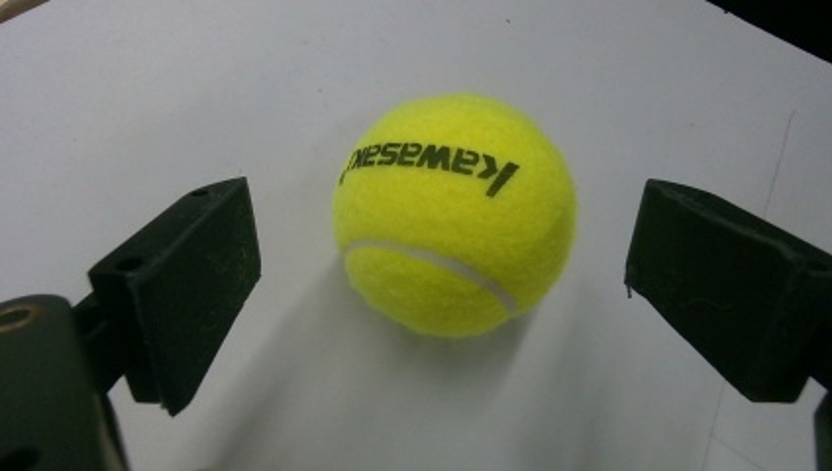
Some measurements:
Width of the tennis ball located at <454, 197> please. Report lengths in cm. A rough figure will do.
~6 cm
